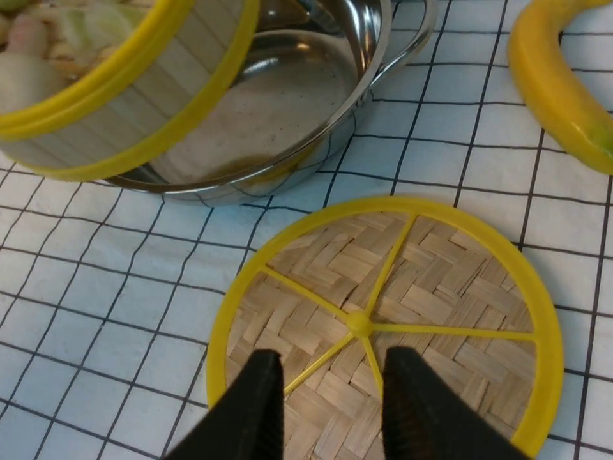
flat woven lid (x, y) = (440, 287)
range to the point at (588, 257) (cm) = 36
